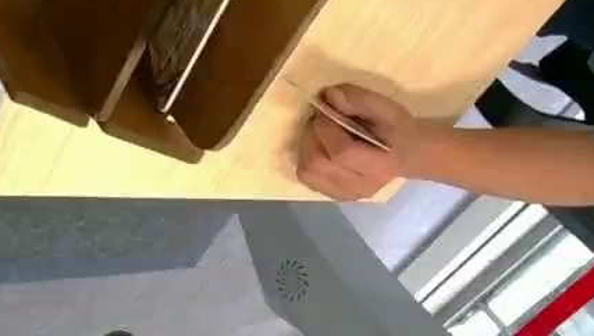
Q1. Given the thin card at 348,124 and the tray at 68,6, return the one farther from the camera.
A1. the thin card

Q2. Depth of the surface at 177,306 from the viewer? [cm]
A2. about 225.1 centimetres

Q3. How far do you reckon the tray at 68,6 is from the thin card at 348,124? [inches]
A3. about 11.6 inches

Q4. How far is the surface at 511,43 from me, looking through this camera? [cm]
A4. about 55.5 centimetres

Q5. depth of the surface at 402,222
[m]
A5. about 2.851 metres

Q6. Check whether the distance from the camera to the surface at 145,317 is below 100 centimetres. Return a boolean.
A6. false

